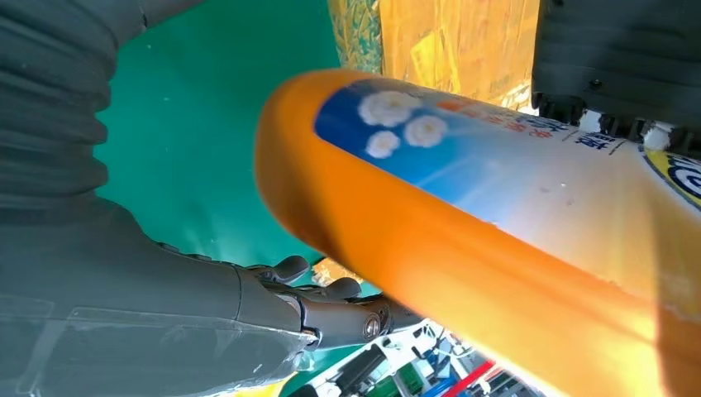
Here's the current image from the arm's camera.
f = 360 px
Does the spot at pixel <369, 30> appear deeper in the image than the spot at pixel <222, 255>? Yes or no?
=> no
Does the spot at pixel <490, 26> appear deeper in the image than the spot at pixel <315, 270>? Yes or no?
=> no
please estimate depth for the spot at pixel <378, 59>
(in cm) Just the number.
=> 27.3
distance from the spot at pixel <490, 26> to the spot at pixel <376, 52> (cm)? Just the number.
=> 12.0
